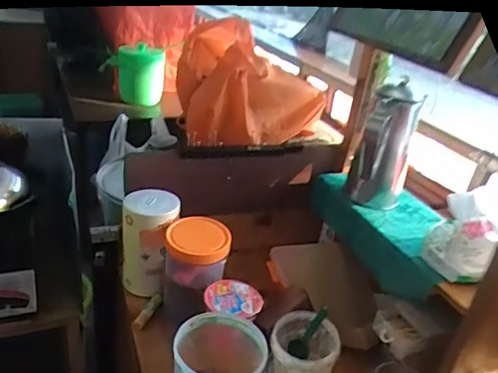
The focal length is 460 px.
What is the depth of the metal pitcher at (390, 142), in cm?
97.2
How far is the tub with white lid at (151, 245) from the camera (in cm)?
98.1
